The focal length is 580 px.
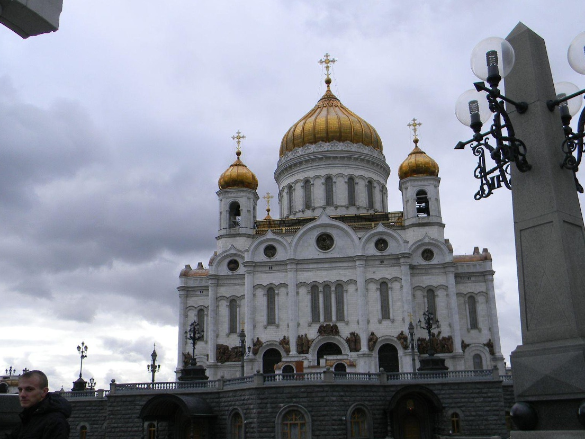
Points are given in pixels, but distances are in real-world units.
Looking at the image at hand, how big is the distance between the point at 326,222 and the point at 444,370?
15806 millimetres

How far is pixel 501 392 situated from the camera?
1170 inches

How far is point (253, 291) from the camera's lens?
1669 inches

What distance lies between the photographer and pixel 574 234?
668cm

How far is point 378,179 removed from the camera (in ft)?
170

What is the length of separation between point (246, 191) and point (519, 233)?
4201 centimetres

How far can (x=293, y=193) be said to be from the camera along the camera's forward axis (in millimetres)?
51643

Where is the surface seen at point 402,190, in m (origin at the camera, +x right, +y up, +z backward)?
(9.00, 2.38, -47.39)

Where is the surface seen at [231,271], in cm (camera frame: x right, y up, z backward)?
(-465, -399, -4449)

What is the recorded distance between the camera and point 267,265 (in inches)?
1688

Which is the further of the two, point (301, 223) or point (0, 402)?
point (301, 223)

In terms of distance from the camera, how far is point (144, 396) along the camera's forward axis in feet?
107

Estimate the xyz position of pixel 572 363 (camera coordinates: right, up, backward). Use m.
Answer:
(2.92, -1.50, -5.91)

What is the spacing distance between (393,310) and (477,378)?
1116cm

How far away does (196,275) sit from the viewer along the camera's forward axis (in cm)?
4626

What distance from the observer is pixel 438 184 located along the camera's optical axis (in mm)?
46763

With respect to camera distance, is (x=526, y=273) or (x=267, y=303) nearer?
(x=526, y=273)

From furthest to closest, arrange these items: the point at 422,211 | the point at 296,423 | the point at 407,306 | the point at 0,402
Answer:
1. the point at 422,211
2. the point at 407,306
3. the point at 296,423
4. the point at 0,402

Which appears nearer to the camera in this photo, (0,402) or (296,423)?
(0,402)

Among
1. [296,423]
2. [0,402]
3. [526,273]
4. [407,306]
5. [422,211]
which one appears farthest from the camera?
[422,211]

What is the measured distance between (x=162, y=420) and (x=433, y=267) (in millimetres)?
21801

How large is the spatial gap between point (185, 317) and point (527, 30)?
40084 millimetres

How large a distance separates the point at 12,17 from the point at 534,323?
8.20 m
